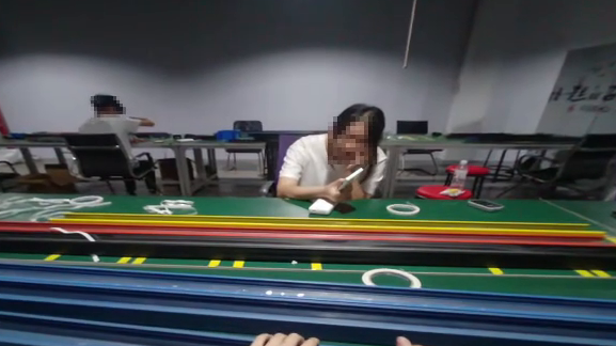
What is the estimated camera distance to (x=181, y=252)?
0.751 meters

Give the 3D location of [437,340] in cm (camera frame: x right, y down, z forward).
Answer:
(18.0, 30.4, 42.4)

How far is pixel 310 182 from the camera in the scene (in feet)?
4.907

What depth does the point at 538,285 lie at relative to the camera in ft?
2.157

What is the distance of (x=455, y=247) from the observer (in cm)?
78.4

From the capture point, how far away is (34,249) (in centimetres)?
75.0

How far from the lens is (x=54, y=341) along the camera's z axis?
0.372m

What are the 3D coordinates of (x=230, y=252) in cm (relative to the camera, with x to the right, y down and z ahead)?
(-18.0, 24.5, 75.0)

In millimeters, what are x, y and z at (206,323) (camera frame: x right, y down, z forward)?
(-159, 310, 470)

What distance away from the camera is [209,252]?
29.56 inches

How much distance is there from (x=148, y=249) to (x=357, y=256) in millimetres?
493

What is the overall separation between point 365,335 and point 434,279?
273mm

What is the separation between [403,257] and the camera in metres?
0.739

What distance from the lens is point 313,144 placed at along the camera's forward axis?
1.487 metres

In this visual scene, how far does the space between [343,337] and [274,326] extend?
106mm
